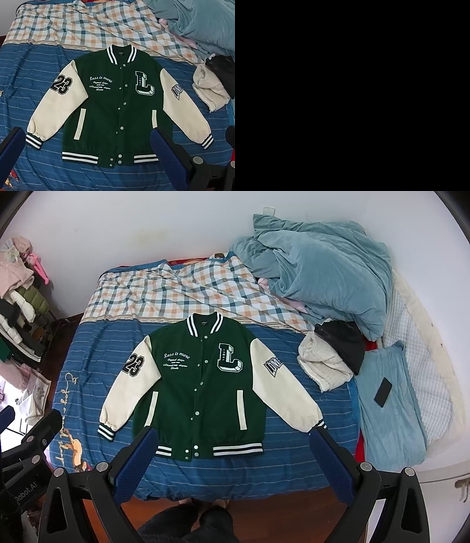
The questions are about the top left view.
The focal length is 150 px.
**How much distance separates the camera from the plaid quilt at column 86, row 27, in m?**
approximately 0.929 m

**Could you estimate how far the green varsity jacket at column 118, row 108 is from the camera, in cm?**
approximately 71.5 cm

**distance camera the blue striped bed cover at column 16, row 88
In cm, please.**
approximately 68.2 cm

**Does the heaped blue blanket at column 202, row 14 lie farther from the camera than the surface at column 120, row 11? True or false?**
false

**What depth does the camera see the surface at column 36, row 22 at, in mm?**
approximately 907 mm

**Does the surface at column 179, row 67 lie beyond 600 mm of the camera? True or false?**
true

